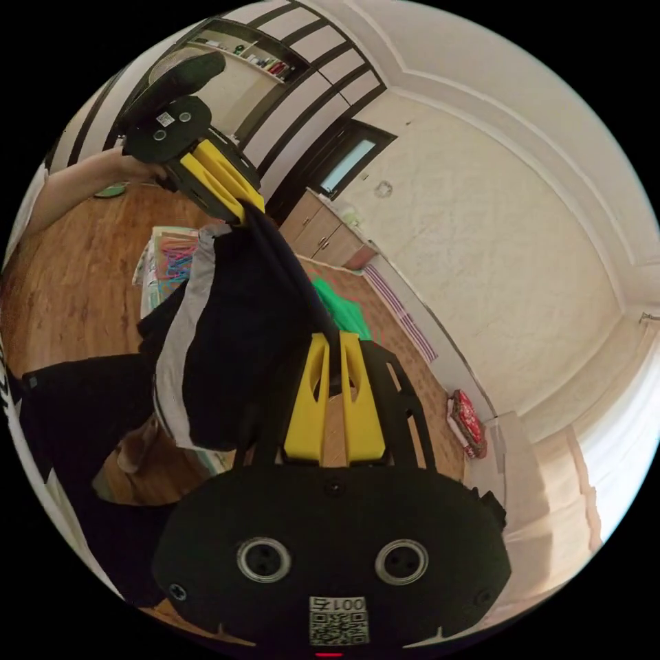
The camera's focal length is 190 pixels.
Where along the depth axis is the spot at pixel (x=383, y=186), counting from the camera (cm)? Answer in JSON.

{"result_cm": 186.7}

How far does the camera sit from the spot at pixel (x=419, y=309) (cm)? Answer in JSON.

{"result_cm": 187.9}

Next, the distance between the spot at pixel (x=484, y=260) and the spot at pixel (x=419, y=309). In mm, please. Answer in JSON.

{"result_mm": 845}

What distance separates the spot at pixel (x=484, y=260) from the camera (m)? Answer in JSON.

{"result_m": 1.421}

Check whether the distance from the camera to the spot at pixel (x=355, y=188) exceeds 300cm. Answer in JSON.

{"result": false}

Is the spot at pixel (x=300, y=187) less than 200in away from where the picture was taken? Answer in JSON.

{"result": true}

